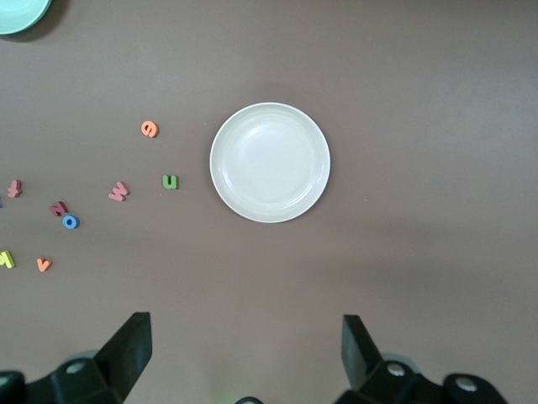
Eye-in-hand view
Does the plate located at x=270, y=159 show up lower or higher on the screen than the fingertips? higher
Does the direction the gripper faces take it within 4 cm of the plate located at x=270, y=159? no
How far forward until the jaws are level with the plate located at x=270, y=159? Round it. 16 in
